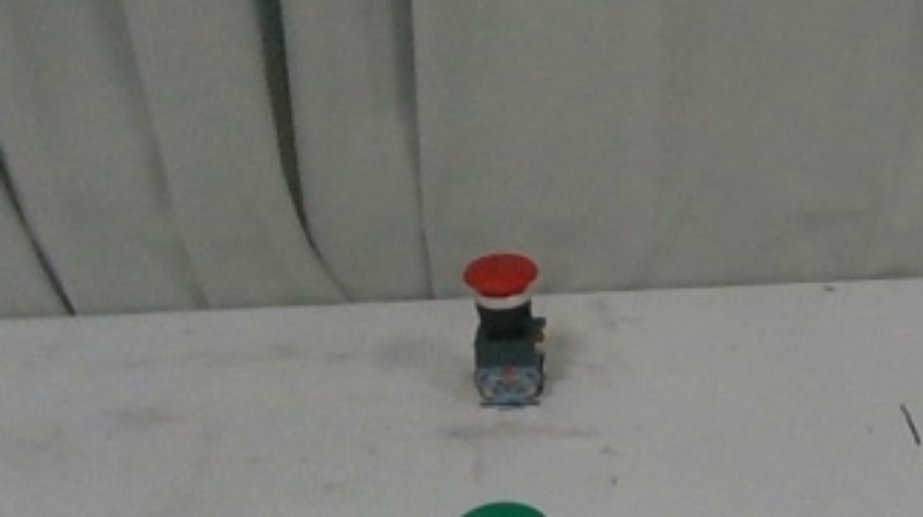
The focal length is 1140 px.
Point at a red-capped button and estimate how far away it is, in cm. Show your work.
Location: (495, 278)
Edges: (467, 280), (538, 271)
Size in the image = √((538 - 467)² + (280 - 271)²) = 72 px
True size ≈ 3.7 cm
Depth = focal length × true size / size in the image = 1140 × 3.7 / 72 = 58.6 cm
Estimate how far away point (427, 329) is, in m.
0.685
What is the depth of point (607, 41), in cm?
61.9
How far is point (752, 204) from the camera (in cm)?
68.5
